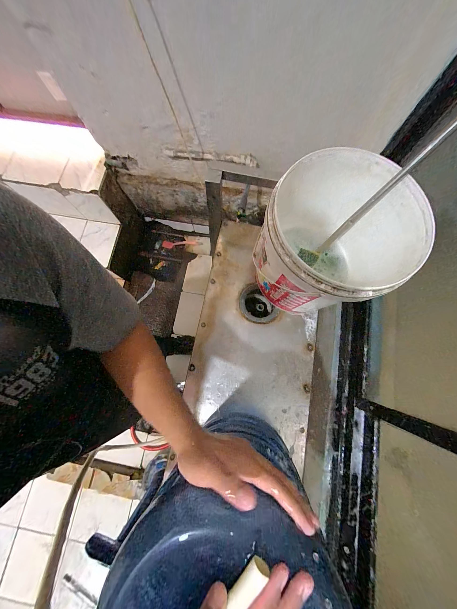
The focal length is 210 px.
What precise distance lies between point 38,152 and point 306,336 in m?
1.495

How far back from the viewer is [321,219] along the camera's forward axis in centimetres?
60.0

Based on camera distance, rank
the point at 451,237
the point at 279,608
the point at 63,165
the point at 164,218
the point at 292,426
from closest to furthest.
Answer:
the point at 279,608
the point at 451,237
the point at 292,426
the point at 63,165
the point at 164,218

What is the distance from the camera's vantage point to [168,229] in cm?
149.0

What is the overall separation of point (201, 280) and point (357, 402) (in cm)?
109.2

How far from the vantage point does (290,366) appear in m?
0.619

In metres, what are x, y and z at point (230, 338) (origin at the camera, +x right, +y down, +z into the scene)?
(0.006, 0.105, 0.649)

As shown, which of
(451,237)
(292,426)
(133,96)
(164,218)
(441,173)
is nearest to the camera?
(441,173)

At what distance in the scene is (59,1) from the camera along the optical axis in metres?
0.559

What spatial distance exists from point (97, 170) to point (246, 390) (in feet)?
4.077

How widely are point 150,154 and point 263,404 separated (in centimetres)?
112.4

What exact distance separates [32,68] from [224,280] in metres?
1.080

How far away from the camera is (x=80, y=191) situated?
0.965 metres

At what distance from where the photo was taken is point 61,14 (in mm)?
582

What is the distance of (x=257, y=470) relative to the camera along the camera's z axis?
0.243 metres

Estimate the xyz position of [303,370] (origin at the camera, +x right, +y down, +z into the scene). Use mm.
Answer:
(224, 196, 617)

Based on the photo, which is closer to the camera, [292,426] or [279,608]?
[279,608]

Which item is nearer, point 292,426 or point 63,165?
point 292,426

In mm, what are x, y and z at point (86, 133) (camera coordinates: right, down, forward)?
(-628, -753, 911)

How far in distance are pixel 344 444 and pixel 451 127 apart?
2.363 ft

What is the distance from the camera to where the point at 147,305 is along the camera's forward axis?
53.88 inches

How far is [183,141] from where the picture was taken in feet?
2.740

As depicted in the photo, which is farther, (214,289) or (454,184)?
(214,289)
